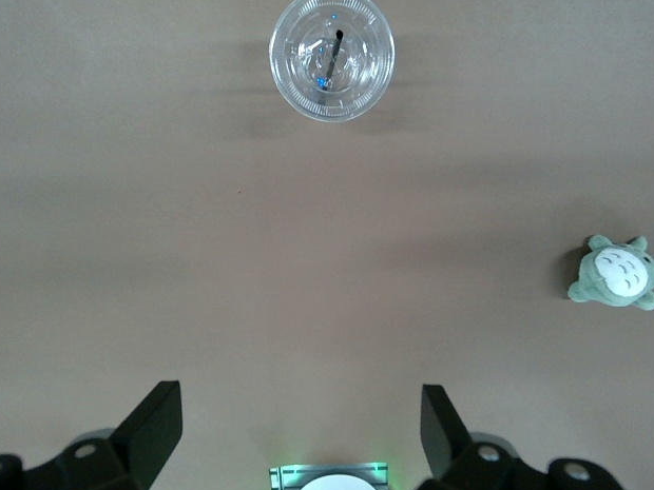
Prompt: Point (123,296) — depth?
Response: 553 millimetres.

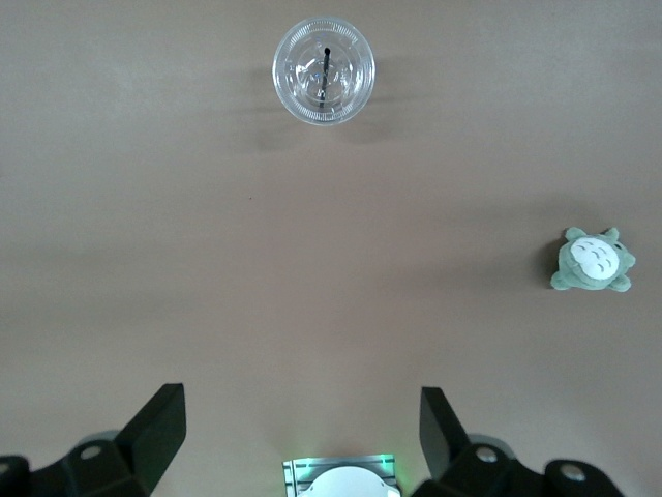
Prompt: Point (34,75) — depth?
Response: 511 millimetres.

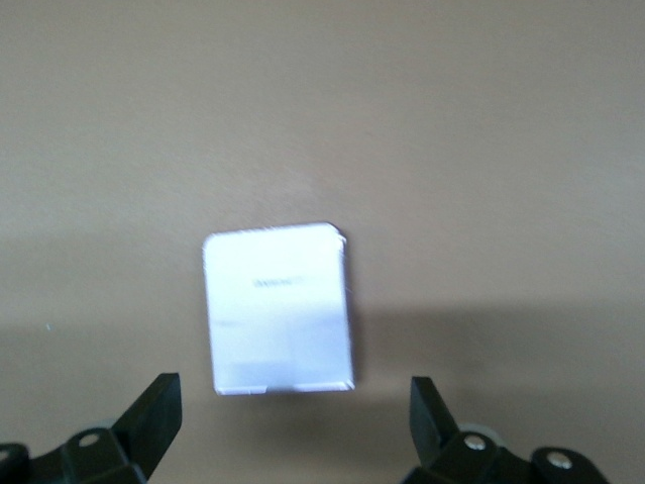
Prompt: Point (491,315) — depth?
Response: 208 millimetres.

